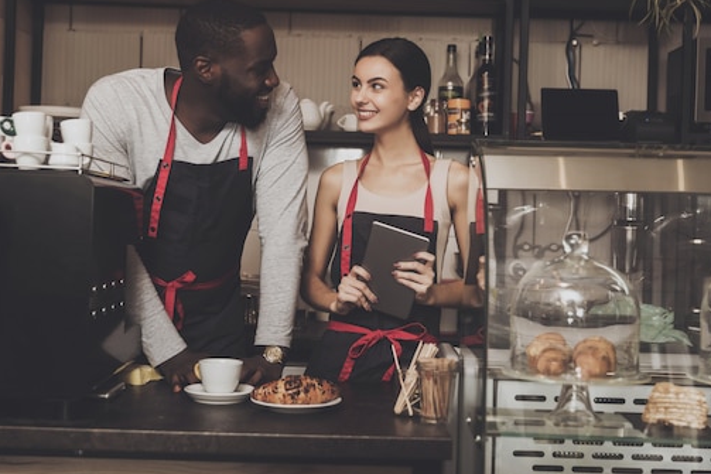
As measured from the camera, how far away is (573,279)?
1.27 m

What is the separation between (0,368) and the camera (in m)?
1.40

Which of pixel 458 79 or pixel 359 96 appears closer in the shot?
pixel 359 96

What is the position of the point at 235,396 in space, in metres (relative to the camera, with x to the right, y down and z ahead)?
(-0.20, 0.26, 1.51)

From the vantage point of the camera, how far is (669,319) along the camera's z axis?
1.34 meters

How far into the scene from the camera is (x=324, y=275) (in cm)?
247

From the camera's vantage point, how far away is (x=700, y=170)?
1.25 meters

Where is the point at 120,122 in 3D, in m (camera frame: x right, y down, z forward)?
(-0.49, -0.24, 1.95)

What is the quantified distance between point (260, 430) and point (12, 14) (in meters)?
2.49

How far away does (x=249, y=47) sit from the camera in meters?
1.90

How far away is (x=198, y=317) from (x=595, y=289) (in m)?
1.16

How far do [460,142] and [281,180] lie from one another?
1.34 m

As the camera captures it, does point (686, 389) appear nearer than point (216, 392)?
Yes

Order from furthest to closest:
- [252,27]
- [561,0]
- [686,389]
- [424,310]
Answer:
[561,0] → [424,310] → [252,27] → [686,389]

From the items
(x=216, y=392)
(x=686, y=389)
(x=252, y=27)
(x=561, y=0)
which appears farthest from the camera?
(x=561, y=0)

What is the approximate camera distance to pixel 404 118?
8.40 ft

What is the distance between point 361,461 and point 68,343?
47 cm

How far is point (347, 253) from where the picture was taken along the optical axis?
2429 mm

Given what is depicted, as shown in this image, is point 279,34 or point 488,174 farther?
point 279,34

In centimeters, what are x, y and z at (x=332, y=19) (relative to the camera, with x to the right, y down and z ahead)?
(-9, -86, 362)

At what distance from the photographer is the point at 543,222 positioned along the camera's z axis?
1313mm

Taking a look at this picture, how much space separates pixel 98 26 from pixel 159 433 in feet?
8.83

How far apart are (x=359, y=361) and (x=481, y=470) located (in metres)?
1.00
